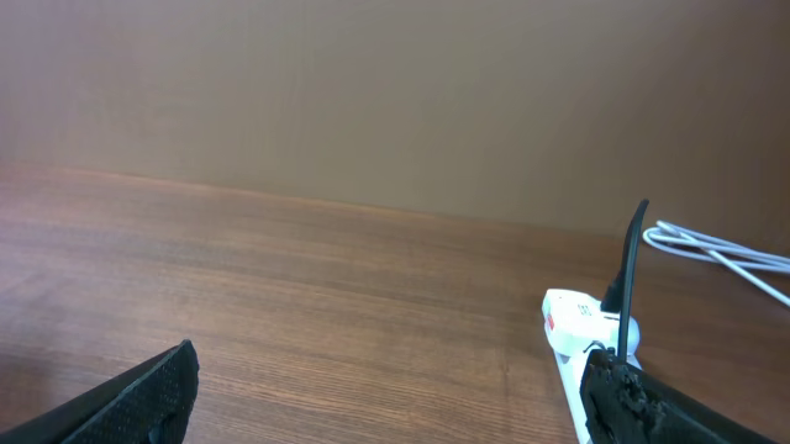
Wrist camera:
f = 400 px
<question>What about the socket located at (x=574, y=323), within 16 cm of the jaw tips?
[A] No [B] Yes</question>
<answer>[A] No</answer>
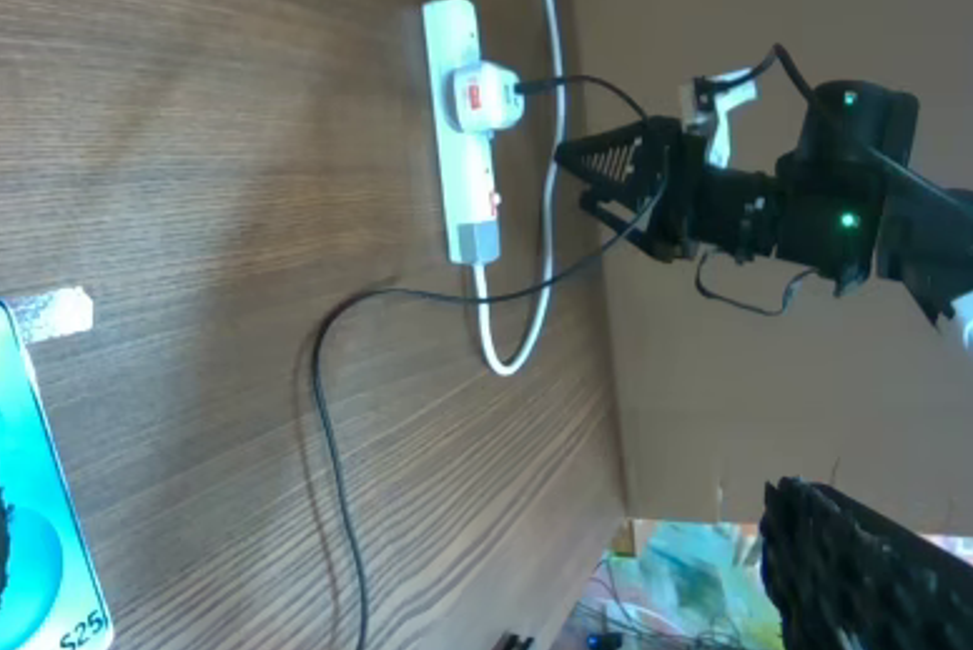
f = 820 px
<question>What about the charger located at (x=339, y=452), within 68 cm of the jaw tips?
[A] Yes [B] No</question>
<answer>[A] Yes</answer>
